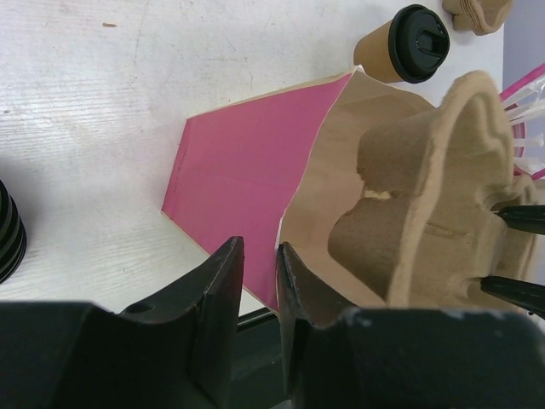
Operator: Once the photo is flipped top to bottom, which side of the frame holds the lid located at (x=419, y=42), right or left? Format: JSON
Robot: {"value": "right"}
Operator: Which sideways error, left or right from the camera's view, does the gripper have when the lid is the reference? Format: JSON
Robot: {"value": "left"}
